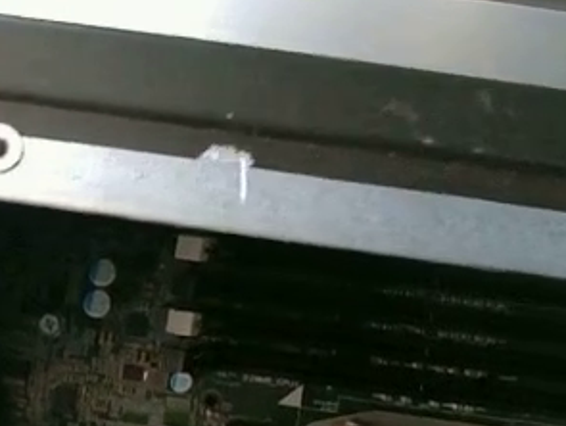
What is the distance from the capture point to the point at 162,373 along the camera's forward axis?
0.742 feet

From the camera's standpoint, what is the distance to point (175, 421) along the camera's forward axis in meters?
0.226

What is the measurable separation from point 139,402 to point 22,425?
0.114 feet

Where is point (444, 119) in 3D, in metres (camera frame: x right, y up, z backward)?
(0.016, 0.009, -0.074)

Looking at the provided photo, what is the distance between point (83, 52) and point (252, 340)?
0.508 feet

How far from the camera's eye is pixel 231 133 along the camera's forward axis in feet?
0.253

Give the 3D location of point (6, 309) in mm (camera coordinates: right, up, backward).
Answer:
(-80, -28, -232)

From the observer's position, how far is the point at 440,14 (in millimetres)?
248

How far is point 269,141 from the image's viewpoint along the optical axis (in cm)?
7.7

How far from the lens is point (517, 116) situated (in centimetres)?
7.3

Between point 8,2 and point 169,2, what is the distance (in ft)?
0.177

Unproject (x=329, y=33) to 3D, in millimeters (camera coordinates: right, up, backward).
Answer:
(15, 60, -251)

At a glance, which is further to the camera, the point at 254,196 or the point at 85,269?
the point at 85,269

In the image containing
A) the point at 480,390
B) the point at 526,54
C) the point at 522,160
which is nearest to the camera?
the point at 522,160

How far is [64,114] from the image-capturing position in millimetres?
79

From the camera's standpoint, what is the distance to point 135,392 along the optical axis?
0.227 m

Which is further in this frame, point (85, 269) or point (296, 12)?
point (296, 12)

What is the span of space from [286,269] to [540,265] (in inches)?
5.99

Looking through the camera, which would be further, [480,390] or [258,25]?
[258,25]

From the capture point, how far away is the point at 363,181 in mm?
75

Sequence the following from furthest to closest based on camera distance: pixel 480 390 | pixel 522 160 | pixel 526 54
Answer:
pixel 526 54 > pixel 480 390 > pixel 522 160
